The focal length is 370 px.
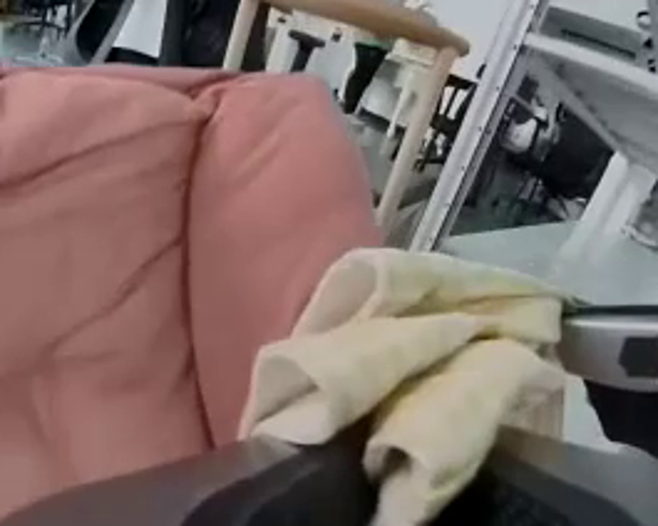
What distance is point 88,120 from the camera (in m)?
0.238

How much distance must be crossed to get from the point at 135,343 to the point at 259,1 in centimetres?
53.5

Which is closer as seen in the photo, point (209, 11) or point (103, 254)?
point (103, 254)

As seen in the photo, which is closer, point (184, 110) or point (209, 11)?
point (184, 110)

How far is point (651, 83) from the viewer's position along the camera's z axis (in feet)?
1.025

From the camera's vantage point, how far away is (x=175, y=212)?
30.9cm

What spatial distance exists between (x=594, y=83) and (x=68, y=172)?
1.985ft

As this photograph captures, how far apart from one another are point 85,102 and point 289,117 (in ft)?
0.534

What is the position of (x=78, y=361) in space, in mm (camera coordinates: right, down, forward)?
(-195, 78, 271)

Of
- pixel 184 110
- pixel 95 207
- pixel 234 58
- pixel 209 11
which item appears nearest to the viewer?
pixel 95 207

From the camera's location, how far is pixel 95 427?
27.6 cm

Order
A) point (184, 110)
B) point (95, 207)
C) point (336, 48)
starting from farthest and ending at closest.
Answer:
point (336, 48) > point (184, 110) > point (95, 207)

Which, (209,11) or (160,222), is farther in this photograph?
(209,11)

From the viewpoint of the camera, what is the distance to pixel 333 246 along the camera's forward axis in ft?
0.979

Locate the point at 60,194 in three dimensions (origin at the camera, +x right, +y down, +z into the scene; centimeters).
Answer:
(-18.4, -4.2, 23.3)

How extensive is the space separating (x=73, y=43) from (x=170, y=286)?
76.5cm

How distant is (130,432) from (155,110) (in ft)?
0.844

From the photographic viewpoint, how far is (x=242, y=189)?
1.006ft

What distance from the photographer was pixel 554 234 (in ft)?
3.282

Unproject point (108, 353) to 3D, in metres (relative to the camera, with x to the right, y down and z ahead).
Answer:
(-0.175, 0.073, 0.282)

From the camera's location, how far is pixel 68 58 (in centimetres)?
71.1

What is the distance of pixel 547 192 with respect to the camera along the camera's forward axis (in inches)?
114.72

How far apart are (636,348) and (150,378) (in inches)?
13.30
